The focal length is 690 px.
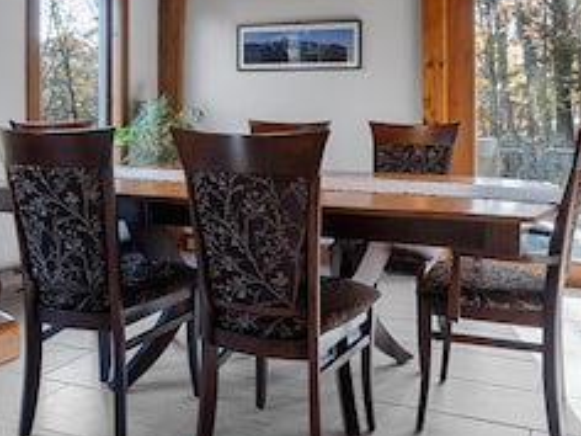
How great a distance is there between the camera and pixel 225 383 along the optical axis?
113 inches

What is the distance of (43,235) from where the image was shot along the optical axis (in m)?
2.32

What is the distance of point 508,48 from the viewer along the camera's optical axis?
4.26m

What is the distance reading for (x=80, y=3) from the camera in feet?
15.0

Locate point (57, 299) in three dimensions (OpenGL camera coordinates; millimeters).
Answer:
(-764, -253, -2391)

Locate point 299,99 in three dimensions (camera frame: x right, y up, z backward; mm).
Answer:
(72, 863, -4841)

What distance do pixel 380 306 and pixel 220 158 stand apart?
2246 mm

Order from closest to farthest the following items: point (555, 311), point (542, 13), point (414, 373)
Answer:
point (555, 311) < point (414, 373) < point (542, 13)

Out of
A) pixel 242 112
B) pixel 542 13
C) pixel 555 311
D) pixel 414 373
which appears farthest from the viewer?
pixel 242 112

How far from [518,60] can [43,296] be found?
10.5ft

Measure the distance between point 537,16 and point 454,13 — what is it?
1.75 ft

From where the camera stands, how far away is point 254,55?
16.2 ft

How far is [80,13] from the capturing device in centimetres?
459

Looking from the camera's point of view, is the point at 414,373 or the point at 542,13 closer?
the point at 414,373

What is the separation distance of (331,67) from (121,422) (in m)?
3.07

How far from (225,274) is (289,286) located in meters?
0.21

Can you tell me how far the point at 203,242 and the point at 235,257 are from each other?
110 millimetres

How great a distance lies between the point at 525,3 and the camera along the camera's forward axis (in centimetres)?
418

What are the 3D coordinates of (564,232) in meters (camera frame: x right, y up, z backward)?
(0.90, -0.04, -2.20)

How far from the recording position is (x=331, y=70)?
4699 millimetres

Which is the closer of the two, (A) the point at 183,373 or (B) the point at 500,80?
(A) the point at 183,373

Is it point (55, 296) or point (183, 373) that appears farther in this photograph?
point (183, 373)

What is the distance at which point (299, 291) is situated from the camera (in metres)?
1.99
